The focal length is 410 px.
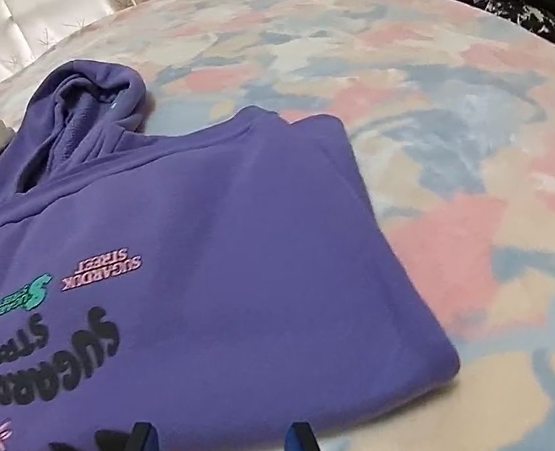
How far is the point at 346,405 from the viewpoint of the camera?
146mm

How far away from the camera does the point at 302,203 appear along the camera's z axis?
235 millimetres

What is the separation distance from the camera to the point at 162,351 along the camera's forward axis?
18.4 cm

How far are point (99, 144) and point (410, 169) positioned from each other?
295mm

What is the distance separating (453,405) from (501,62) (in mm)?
395

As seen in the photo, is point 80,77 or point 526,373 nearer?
point 526,373

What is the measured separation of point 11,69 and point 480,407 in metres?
1.592

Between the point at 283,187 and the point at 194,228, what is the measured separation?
5.9 cm

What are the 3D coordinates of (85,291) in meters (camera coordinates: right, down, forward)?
(-0.106, 0.033, 0.207)

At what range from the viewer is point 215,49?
56.8 centimetres

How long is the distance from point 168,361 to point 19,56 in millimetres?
1465

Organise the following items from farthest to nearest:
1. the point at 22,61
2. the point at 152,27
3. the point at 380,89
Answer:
the point at 22,61 → the point at 152,27 → the point at 380,89

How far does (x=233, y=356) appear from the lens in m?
0.176

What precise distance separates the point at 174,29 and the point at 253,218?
2.133 feet

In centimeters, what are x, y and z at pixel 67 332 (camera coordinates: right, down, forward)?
(-11.0, 5.3, 19.0)

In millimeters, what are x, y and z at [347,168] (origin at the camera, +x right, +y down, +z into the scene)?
(46, -38, 264)

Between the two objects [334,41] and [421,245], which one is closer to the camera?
[421,245]

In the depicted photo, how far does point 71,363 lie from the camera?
17.7cm

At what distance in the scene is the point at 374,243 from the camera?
19.8 centimetres

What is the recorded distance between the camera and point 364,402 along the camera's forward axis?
146 mm

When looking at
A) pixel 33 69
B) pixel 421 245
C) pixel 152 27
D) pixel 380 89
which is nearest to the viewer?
pixel 421 245

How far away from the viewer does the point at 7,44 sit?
1114 millimetres

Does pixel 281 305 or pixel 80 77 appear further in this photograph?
pixel 80 77
